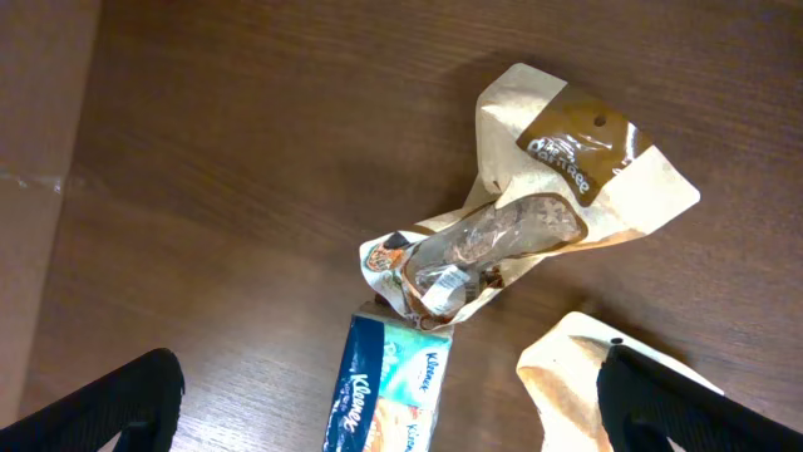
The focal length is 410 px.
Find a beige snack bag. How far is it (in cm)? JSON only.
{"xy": [581, 187], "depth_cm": 28.0}
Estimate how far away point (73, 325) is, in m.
0.40
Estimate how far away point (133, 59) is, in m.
0.39
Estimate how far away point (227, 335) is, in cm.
37.1
